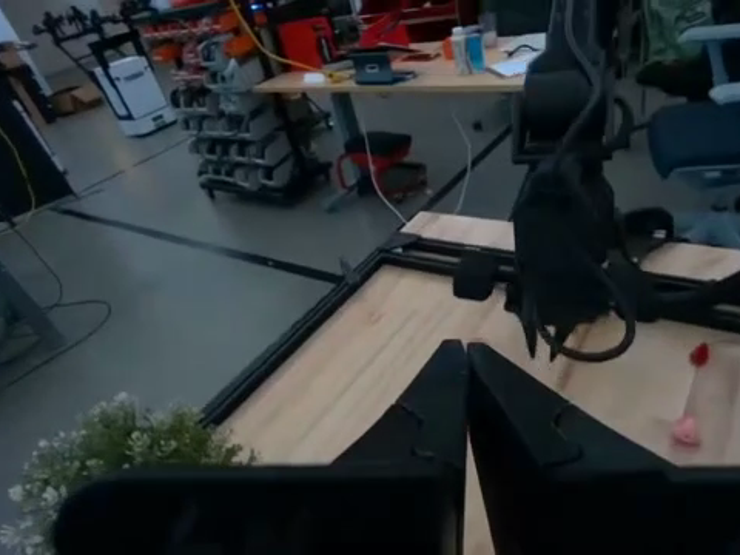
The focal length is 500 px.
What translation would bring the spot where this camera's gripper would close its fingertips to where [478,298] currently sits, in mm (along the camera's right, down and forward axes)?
(85, 0, 369)

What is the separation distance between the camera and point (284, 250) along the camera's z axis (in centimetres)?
293.8

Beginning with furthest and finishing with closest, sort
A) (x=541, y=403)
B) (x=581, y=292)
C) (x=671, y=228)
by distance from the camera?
1. (x=671, y=228)
2. (x=581, y=292)
3. (x=541, y=403)

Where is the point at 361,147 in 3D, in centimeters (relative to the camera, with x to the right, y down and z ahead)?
(-4.5, -79.1, 306.2)

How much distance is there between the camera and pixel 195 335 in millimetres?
2472

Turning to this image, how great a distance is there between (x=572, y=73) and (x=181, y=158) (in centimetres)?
503.4

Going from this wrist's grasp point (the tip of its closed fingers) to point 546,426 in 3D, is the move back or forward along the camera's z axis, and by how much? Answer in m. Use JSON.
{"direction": "back", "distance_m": 0.042}

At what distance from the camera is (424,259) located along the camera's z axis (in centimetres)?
88.0

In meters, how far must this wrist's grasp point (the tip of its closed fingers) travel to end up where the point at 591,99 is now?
0.334

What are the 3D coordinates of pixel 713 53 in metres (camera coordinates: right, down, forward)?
(1.308, -0.858, 1.780)

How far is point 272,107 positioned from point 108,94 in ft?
11.480

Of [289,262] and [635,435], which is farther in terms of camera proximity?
[289,262]

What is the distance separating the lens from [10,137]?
4.124m

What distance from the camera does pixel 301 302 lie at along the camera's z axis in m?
2.466

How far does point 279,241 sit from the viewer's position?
3040mm

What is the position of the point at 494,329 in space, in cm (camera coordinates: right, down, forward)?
(18.0, 7.5, 70.8)

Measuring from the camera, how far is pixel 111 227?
3.889 meters

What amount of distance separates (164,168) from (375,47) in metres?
3.203

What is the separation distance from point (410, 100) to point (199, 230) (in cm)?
229.7

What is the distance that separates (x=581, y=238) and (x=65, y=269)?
378.2 cm

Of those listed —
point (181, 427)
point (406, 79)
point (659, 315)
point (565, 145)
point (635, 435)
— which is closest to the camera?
point (565, 145)

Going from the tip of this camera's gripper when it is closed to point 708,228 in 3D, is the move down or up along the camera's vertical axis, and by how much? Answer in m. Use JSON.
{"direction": "up", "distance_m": 0.211}

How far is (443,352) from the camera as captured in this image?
0.326ft

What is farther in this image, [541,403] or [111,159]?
[111,159]

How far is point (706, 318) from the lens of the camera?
0.603m

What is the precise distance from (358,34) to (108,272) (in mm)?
2092

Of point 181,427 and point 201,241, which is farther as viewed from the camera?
point 201,241
